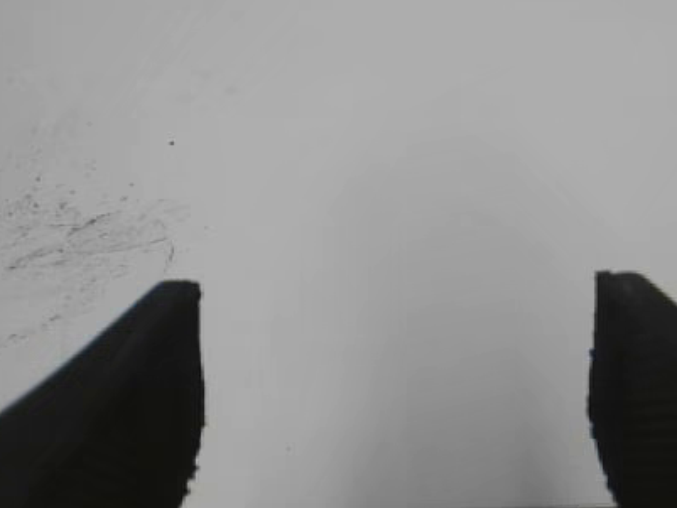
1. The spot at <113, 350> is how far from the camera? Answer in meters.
0.099 meters
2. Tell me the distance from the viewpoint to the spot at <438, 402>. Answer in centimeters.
35.7 centimeters
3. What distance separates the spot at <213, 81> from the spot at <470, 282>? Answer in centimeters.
18.1 centimeters
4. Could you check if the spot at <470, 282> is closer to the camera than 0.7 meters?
yes
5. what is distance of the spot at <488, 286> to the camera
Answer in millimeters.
383 millimeters
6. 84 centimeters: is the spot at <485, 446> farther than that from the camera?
no
